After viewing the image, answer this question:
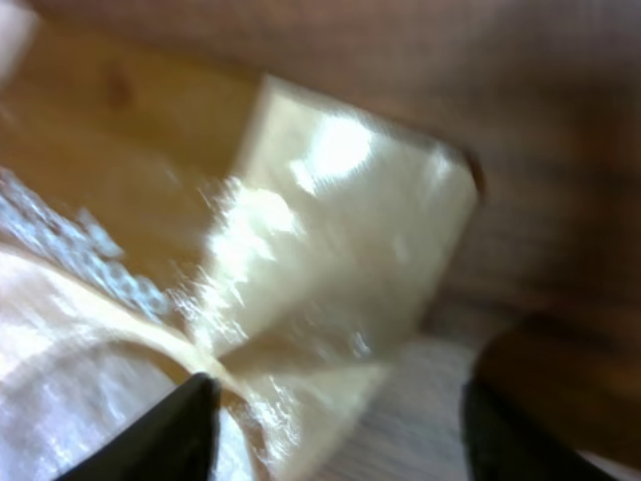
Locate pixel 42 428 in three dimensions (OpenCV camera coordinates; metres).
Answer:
(-0.102, 0.069, 0.165)

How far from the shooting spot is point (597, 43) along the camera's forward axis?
7.2 centimetres

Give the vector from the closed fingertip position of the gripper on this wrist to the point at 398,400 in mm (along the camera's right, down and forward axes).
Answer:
(13, 6, 13)

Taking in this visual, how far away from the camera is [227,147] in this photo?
0.115 metres

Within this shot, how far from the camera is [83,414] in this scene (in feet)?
0.505

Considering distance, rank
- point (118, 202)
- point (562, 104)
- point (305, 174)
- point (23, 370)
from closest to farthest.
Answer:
point (562, 104) → point (305, 174) → point (118, 202) → point (23, 370)

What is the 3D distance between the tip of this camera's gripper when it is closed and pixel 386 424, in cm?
2.4

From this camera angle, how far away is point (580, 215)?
3.13 inches

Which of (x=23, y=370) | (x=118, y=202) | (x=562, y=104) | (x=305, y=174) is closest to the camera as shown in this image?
(x=562, y=104)

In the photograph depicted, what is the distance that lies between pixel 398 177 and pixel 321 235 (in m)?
0.024

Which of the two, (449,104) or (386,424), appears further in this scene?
(386,424)

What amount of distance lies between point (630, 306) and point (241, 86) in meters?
0.100

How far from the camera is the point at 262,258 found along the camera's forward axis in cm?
11.3

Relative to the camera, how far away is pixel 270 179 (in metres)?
0.110

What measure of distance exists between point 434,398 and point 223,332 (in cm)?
5.8

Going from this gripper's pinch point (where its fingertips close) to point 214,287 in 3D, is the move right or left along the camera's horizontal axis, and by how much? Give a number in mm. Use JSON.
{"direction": "left", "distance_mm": 35}

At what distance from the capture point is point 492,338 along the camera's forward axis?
0.305ft

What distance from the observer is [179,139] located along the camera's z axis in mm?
121

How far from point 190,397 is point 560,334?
7.4cm

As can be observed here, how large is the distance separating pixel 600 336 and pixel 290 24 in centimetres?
9.5

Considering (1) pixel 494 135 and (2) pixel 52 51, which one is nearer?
(1) pixel 494 135

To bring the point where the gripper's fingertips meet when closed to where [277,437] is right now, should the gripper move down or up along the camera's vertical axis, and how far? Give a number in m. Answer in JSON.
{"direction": "down", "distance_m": 0.021}

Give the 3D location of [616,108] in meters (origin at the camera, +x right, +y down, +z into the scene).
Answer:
(0.053, -0.024, 0.073)

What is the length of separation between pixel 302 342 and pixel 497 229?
5.6 cm

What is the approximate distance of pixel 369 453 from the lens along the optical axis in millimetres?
116

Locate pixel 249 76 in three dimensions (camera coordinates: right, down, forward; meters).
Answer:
(-0.018, -0.041, 0.109)

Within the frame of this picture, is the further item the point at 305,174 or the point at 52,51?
the point at 52,51
